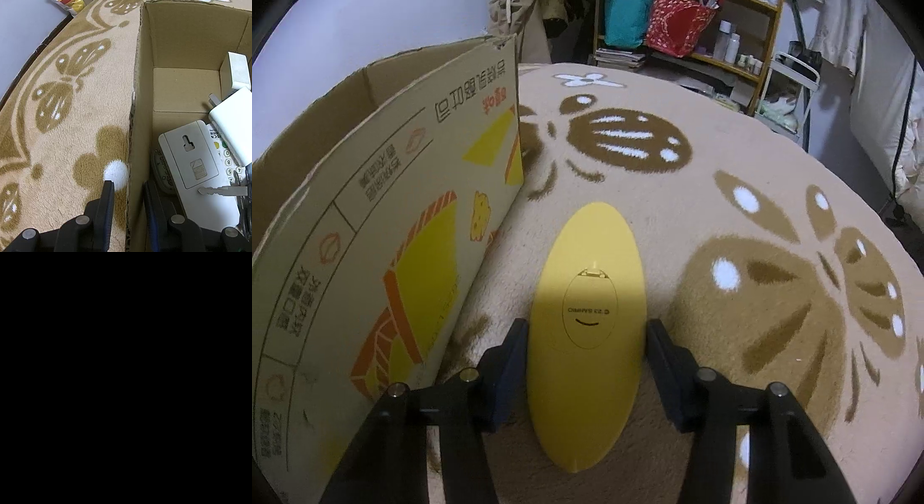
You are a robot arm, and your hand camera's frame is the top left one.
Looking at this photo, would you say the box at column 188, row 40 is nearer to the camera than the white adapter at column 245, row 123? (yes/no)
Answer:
No
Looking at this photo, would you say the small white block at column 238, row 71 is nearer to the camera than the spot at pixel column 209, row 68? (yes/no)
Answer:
Yes
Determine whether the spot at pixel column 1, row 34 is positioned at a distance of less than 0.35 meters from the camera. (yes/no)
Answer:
No
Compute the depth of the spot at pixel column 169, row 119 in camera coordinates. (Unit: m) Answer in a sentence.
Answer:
In this image, the depth of the spot at pixel column 169, row 119 is roughly 0.201 meters.
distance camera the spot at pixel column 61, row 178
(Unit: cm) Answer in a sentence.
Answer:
The z-distance from the camera to the spot at pixel column 61, row 178 is 20.8 centimeters.
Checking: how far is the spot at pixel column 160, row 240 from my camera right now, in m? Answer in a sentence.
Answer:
The spot at pixel column 160, row 240 has a depth from the camera of 0.064 meters.
